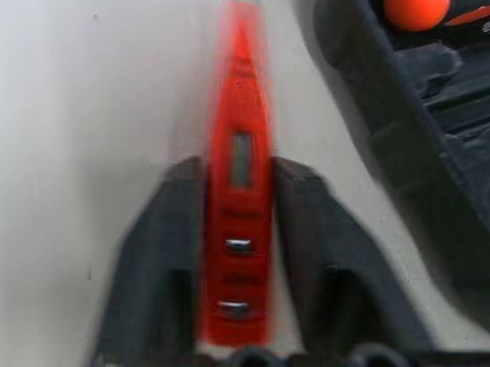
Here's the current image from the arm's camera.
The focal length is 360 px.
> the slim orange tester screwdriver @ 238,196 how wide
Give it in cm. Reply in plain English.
A grasp on the slim orange tester screwdriver @ 238,196 requires a jaw opening of about 1.7cm.
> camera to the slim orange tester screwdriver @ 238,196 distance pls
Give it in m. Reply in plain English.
From where the picture was taken, the slim orange tester screwdriver @ 238,196 is about 0.091m away.
